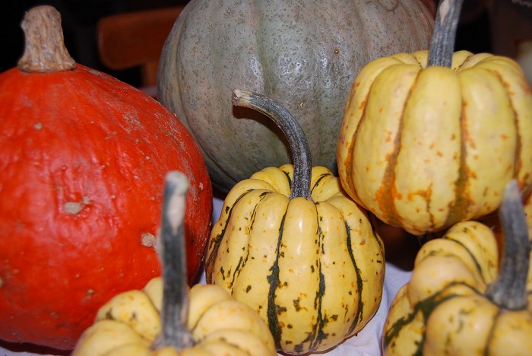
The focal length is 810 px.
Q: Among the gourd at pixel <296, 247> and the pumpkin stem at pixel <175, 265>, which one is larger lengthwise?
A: the gourd
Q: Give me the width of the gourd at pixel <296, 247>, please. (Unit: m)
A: 0.08 m
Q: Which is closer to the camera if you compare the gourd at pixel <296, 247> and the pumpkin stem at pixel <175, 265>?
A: the pumpkin stem
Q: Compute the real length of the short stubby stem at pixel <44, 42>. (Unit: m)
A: 0.03 m
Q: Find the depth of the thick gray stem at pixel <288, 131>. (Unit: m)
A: 0.41 m
